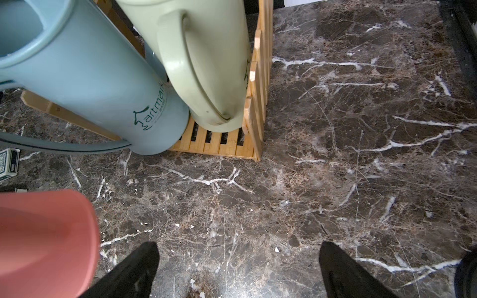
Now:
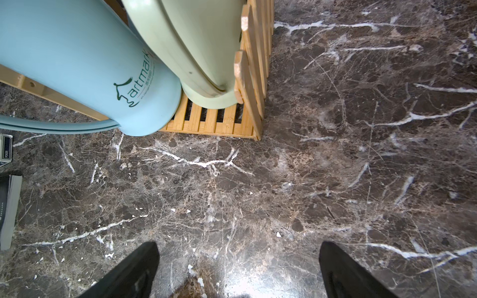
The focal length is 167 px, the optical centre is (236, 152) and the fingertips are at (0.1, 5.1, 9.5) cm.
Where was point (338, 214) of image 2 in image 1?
[331, 230]
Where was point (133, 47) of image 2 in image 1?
[151, 80]
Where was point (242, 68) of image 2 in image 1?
[250, 111]
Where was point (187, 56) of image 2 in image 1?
[205, 99]
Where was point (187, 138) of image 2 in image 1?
[192, 157]
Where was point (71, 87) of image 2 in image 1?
[96, 114]
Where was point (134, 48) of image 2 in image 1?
[151, 81]
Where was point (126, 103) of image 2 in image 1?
[141, 127]
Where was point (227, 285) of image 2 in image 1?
out of view
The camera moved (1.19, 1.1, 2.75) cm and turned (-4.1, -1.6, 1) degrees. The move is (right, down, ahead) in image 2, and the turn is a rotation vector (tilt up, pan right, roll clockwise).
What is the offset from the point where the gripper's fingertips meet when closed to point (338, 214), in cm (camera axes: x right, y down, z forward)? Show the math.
In image 1: (331, 230)
Lens distortion: small
With the camera's turn undone = (331, 230) rotated by (4.1, 1.6, -1) degrees = (336, 215)
Shift in x = 336 - 338 = -2 px, too small to triangulate
Estimated depth ≈ 23.6 cm
Right of the camera ≈ 14.5 cm
Down from the camera ≈ 8.1 cm
Offset = (right, down, depth) - fingertips = (14.5, 8.1, 23.6) - (0.1, 5.1, 9.5) = (14.4, 3.0, 14.1) cm
If I closed now, would that point be between the fingertips? no
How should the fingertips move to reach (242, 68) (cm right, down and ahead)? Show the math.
In image 1: (250, 111)
Lens distortion: small, but non-square pixels can throw off triangulation
Estimated depth ≈ 13.9 cm
Right of the camera ≈ 0.5 cm
Down from the camera ≈ -6.5 cm
Offset = (right, down, depth) - fingertips = (0.5, -6.5, 13.9) - (0.1, 5.1, 9.5) = (0.4, -11.6, 4.4) cm
If I closed now, would that point be between the fingertips? no
